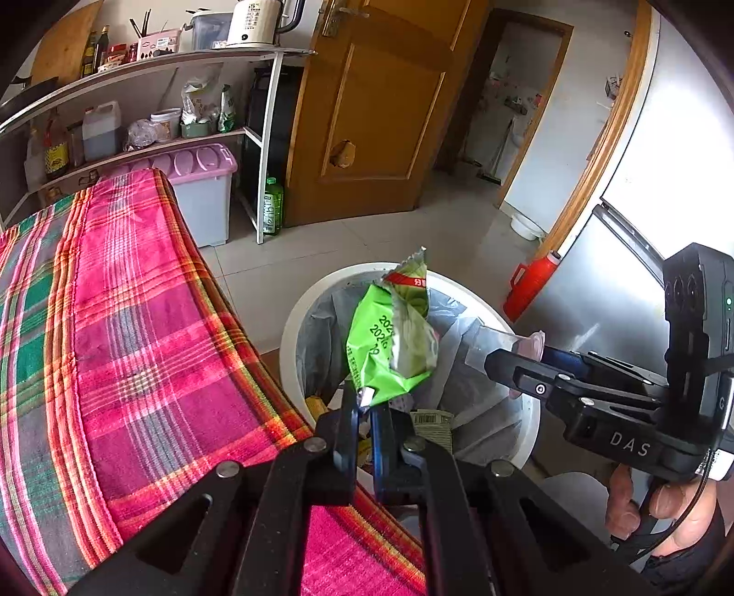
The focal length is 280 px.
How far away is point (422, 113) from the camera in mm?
1021

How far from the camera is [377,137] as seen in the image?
1018mm

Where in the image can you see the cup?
(528, 342)

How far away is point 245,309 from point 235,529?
82.2 cm

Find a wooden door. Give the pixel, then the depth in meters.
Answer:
(367, 115), 0.906 meters

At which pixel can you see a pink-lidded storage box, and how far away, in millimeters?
(202, 193), 741 millimeters

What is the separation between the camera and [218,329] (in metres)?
0.15

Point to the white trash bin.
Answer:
[294, 321]

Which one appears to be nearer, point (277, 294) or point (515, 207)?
point (277, 294)

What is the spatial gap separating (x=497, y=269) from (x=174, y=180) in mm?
1487

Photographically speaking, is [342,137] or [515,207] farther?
[515,207]

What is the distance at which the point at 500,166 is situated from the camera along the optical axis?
2.87 meters

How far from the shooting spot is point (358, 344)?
0.09m

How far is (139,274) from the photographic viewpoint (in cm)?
15.7

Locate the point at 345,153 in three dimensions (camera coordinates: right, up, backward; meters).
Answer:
(-0.071, 0.651, -1.000)

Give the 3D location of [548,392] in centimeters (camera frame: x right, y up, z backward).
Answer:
(9.2, -3.8, -11.4)

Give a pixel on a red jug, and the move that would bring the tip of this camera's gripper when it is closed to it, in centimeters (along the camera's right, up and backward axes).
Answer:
(532, 284), offset (62.5, 14.7, -77.0)

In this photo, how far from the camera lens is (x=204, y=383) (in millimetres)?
126

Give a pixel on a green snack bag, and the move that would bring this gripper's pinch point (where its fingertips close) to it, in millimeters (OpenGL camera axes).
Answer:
(390,349), offset (9, 25, 46)

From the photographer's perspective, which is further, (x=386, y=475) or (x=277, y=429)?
(x=277, y=429)

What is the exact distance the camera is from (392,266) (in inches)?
11.76

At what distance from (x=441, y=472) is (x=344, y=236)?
118.9 cm

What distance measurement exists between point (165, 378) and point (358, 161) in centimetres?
116.9
